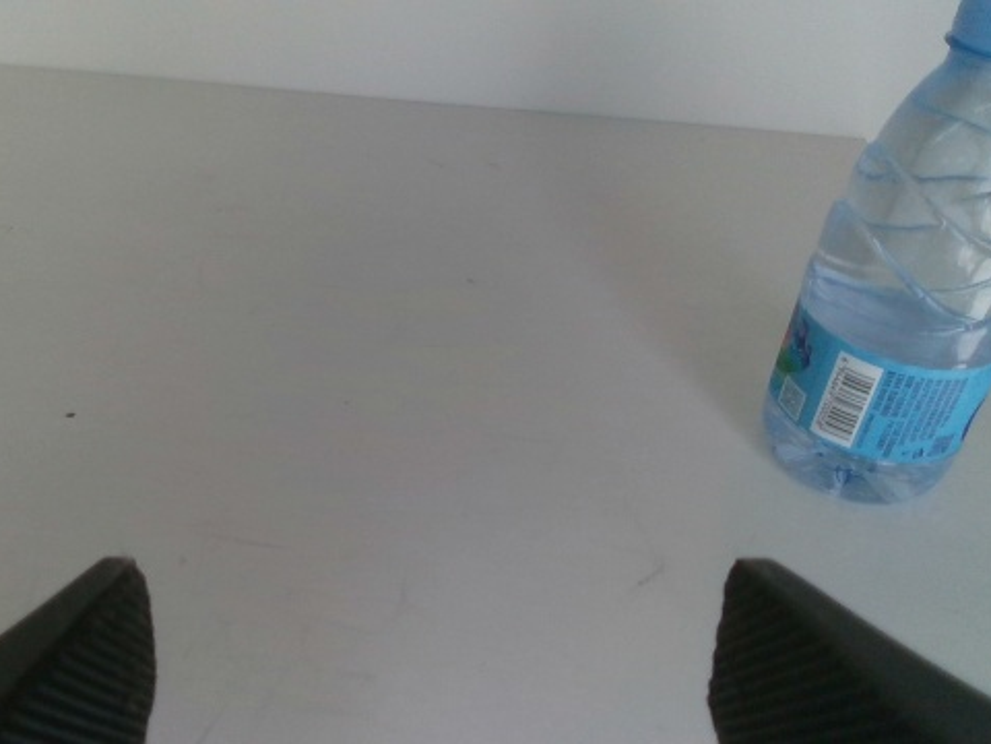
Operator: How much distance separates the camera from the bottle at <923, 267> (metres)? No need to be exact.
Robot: The bottle at <923, 267> sits about 0.28m away.
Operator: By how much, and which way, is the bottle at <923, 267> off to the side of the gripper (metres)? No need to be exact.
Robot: 0.15m to the right.
